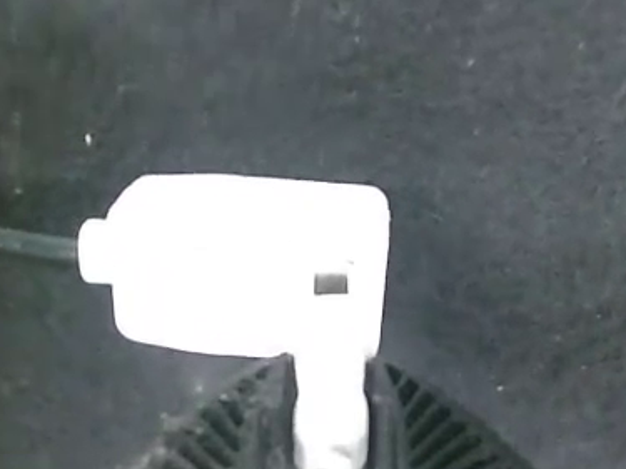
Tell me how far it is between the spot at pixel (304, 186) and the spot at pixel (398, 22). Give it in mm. roughly 32 mm
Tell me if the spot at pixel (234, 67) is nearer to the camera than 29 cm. yes
